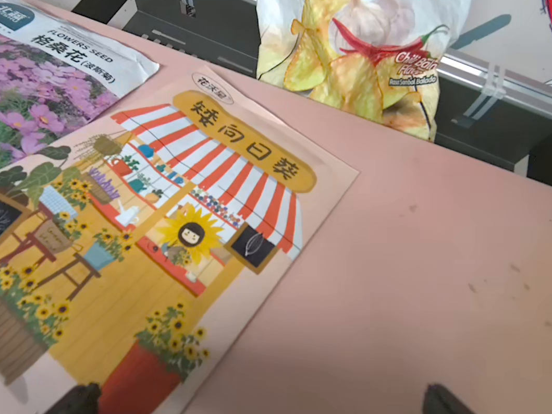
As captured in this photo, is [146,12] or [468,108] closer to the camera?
[468,108]

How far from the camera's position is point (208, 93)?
20.7cm

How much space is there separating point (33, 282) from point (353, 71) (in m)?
0.21

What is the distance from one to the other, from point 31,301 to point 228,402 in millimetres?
71

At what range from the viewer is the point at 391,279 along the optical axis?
6.13 inches

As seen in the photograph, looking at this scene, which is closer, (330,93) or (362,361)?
(362,361)

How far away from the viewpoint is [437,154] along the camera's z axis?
0.741 feet

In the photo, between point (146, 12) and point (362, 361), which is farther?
point (146, 12)

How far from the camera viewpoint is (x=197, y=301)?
0.13 meters

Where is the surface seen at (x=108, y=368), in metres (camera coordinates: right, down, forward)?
(-0.052, 0.046, 0.106)

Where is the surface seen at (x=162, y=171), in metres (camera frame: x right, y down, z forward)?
(-0.052, -0.015, 0.157)

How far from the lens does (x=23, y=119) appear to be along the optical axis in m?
0.15

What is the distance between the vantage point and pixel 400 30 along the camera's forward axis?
0.769ft

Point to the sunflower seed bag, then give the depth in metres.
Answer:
(132, 240), 0.133 metres

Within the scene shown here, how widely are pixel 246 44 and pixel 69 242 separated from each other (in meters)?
0.27

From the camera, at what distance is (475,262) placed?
0.570 feet

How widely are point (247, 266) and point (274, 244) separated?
1.7 centimetres

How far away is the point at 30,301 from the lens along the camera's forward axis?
4.37 inches
